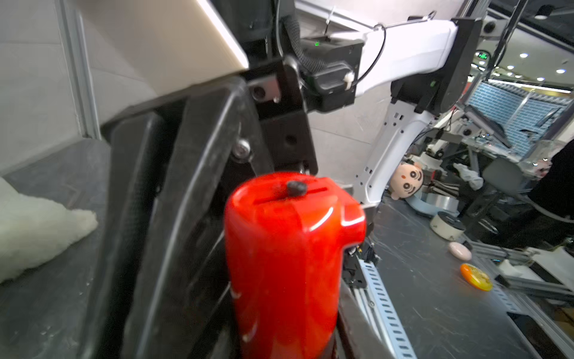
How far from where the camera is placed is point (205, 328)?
61 millimetres

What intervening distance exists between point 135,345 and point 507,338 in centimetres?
71.6

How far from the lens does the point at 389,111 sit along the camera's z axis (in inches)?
14.02

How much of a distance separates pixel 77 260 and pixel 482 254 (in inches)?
41.74

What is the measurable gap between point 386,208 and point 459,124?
0.409 m

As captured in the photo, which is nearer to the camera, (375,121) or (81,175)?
(81,175)

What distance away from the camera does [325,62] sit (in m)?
0.183

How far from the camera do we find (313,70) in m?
0.176

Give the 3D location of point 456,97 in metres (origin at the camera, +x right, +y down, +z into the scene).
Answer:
(0.268, -0.109, 0.316)

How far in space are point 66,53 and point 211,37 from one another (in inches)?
31.52

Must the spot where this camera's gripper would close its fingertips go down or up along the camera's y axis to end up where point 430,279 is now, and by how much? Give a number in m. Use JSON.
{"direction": "down", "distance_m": 0.211}

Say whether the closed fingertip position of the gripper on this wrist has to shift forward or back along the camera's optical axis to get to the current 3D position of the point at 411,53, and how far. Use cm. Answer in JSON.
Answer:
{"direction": "forward", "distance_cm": 16.1}

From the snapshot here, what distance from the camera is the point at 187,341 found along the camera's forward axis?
0.202 ft

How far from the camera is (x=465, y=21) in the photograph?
0.865ft

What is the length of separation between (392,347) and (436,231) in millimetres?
798

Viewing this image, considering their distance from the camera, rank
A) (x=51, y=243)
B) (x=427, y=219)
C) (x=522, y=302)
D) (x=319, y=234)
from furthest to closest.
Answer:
(x=427, y=219) → (x=522, y=302) → (x=51, y=243) → (x=319, y=234)

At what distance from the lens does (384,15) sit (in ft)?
1.885

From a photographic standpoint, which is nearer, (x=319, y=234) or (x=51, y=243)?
(x=319, y=234)

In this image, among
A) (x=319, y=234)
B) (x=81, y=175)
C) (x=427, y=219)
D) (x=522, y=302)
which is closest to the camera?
(x=319, y=234)

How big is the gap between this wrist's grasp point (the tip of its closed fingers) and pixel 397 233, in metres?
0.670

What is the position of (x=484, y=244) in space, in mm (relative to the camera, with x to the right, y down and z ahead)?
(679, 238, 688)

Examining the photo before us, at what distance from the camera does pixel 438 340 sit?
0.391m

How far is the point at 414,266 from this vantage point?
0.541 metres

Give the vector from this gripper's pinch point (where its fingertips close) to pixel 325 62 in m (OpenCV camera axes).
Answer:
(0.035, -0.143, 0.088)

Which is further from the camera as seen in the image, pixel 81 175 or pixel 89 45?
pixel 89 45

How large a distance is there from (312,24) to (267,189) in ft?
2.128

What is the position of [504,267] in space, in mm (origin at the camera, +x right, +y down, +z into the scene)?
(685, 284, 631)
